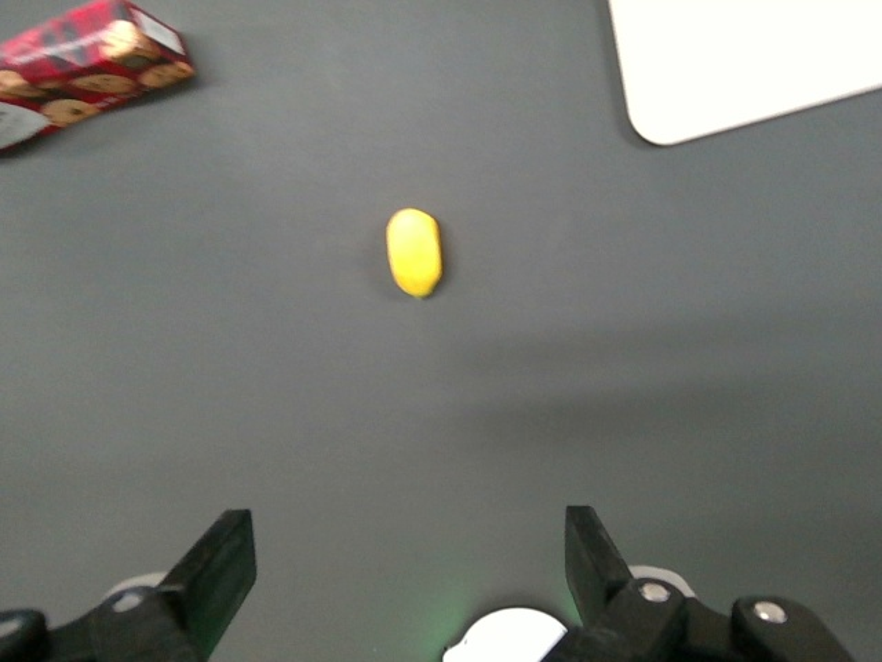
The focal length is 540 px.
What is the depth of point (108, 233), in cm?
53.5
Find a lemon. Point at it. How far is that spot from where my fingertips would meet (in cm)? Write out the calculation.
Where the fingertips would meet: at (405, 509), depth ≈ 16.3 cm
Lemon: at (416, 253), depth ≈ 49.1 cm
Ahead = object depth − fingertip depth = 49.1 − 16.3 = 32.8 cm
Right of the fingertips ≈ -1.4 cm
Down from the fingertips ≈ -13.0 cm
Distance = √(ahead² + right² + down²) = √(32.8² + (-1.4)² + (-13.0)²) = 35.3 cm
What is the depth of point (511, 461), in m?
0.59
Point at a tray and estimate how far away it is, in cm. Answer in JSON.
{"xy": [744, 64], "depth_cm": 47.1}
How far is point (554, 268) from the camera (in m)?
0.53
